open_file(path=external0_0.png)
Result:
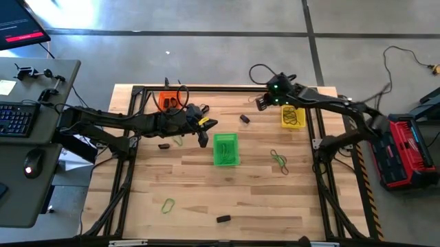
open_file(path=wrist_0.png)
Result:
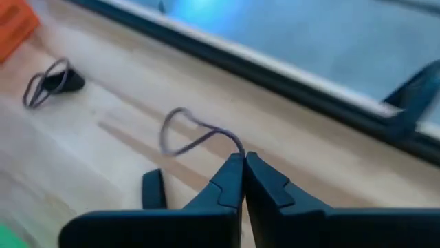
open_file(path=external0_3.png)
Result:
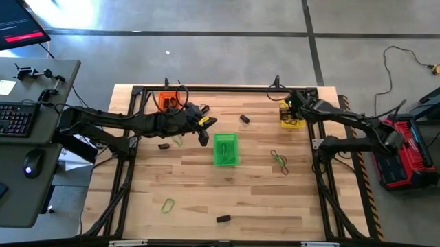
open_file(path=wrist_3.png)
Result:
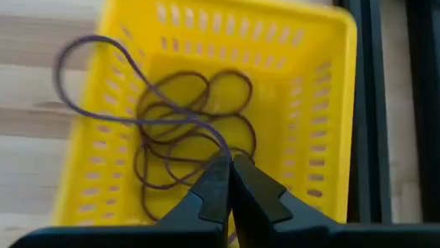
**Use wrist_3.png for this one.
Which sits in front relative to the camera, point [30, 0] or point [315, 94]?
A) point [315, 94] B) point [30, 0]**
A) point [315, 94]

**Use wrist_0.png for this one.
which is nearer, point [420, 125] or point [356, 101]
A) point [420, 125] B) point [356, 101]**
A) point [420, 125]

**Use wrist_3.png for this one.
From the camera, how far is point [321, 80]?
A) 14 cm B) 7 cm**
A) 14 cm

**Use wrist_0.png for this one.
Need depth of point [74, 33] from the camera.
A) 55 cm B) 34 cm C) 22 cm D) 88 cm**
B) 34 cm

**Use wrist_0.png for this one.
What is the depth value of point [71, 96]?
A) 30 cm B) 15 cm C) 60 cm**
A) 30 cm

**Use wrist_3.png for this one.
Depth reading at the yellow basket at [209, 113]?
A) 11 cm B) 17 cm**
B) 17 cm

